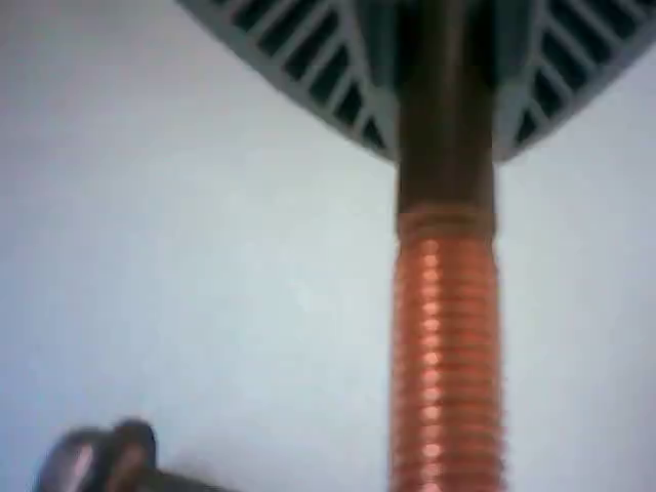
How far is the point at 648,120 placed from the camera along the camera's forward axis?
0.572 feet

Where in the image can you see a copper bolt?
(446, 339)
